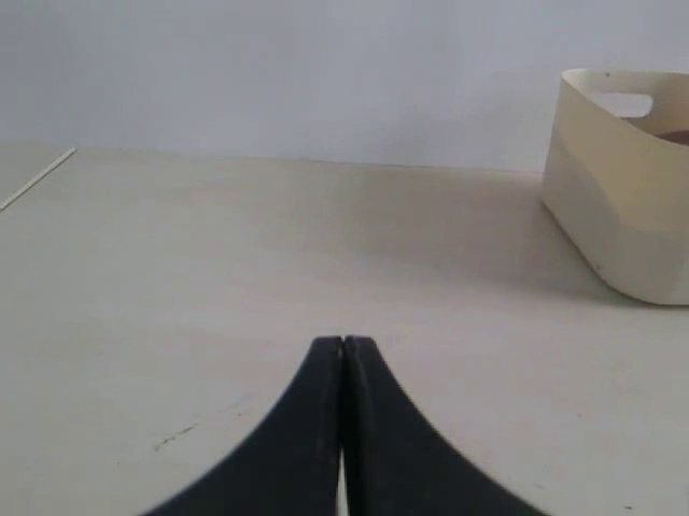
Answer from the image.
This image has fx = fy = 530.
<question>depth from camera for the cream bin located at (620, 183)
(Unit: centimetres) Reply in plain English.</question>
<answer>Looking through the camera, the cream bin located at (620, 183) is about 43.3 centimetres away.</answer>
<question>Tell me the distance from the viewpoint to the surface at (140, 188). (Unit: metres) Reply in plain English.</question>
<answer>The surface at (140, 188) appears at a camera distance of 0.602 metres.</answer>
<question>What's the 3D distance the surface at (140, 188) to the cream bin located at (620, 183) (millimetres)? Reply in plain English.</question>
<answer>Taking depth into account, the surface at (140, 188) and the cream bin located at (620, 183) are 484 millimetres apart.</answer>
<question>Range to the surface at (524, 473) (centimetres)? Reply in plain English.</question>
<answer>The surface at (524, 473) has a depth from the camera of 30.8 centimetres.</answer>
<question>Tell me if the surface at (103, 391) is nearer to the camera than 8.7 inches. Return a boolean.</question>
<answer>False</answer>
